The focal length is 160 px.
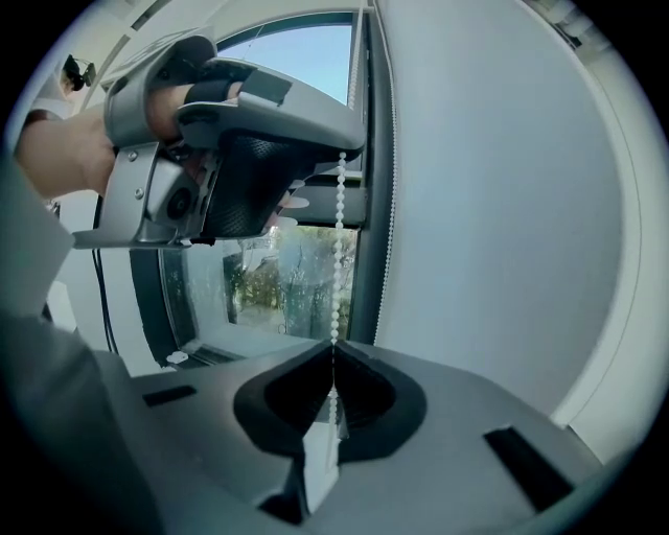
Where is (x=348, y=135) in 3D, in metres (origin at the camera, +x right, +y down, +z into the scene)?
(0.008, -0.077, 0.077)

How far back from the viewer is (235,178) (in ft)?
0.272

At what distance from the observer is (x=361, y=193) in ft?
0.871

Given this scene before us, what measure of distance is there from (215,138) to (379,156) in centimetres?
21.4

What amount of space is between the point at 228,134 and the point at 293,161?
0.042 meters

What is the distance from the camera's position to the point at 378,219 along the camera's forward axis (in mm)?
219

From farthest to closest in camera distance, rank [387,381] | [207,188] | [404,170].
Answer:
1. [404,170]
2. [207,188]
3. [387,381]

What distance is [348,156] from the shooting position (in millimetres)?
88

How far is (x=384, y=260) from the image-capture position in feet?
0.737

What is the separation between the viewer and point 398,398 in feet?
0.150

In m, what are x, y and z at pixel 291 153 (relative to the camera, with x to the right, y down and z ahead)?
(-0.027, -0.069, 0.083)

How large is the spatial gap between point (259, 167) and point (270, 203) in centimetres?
2.4

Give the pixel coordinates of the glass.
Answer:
(281,282)

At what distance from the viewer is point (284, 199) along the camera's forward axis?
101 millimetres

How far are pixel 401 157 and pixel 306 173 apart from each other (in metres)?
0.168

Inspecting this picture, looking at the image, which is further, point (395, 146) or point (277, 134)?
point (395, 146)

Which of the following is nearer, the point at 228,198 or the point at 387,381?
the point at 387,381

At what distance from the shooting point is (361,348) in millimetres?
90
